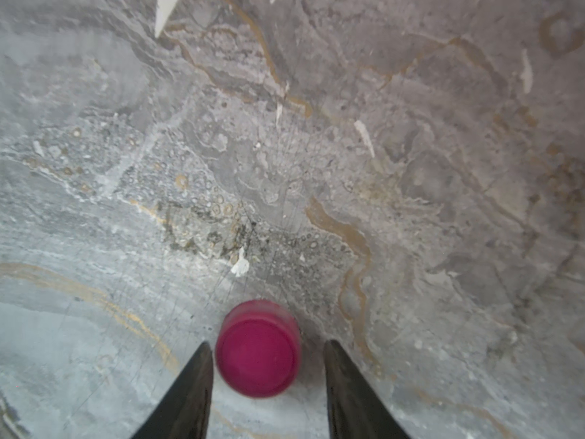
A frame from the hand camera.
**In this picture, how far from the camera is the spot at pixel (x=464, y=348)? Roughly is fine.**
10 centimeters

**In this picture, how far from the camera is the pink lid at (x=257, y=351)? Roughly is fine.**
8 centimeters

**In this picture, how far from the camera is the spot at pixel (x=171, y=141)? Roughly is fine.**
9 centimeters

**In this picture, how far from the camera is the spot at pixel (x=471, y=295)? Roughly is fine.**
10 centimeters

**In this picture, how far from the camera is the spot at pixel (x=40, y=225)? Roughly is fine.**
9 centimeters

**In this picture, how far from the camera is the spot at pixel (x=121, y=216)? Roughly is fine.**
9 centimeters

